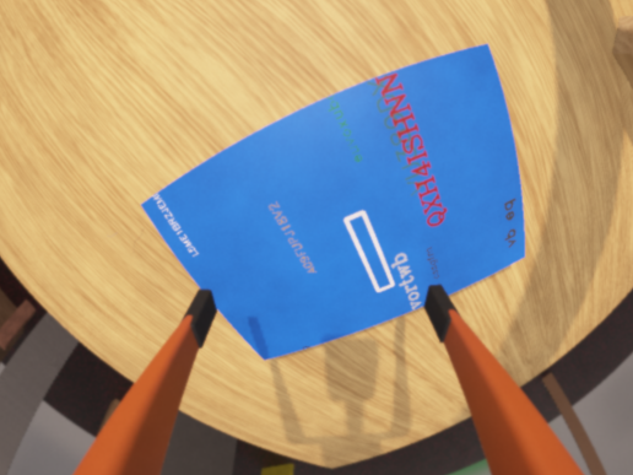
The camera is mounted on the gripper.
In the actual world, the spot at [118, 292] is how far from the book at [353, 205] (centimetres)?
16.3 cm
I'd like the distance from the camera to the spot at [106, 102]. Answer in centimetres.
10.0 cm
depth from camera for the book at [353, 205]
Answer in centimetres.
11.5 cm
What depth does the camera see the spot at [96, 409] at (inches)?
63.5 in
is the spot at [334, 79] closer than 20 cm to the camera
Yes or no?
yes
